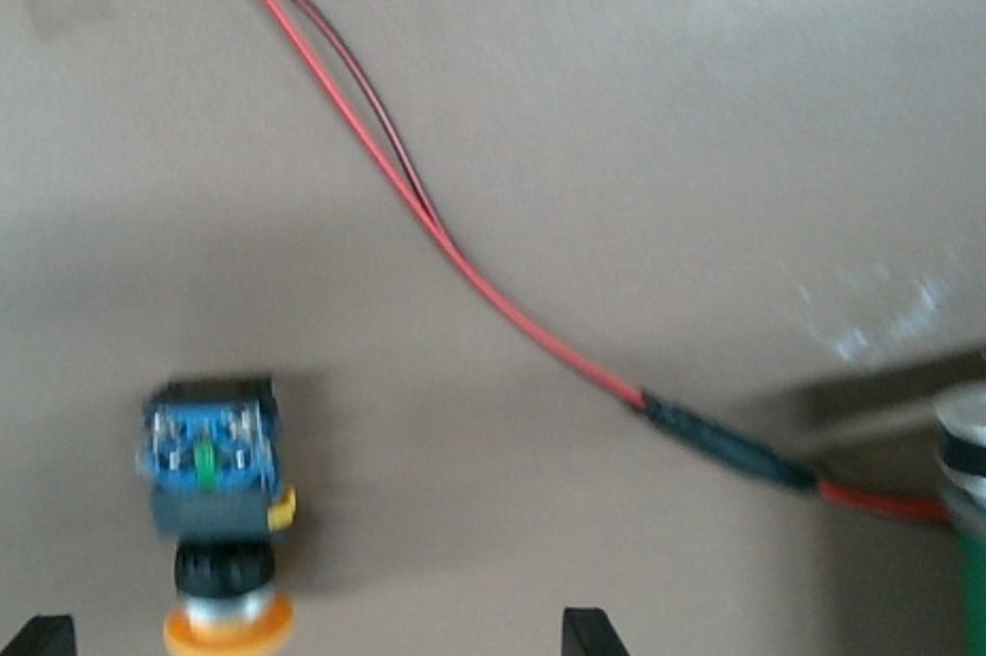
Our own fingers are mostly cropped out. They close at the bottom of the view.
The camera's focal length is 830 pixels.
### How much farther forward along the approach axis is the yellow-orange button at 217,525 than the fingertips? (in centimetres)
6.5 centimetres from the fingertips.

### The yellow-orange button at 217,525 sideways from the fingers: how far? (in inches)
That's 1.3 inches left.

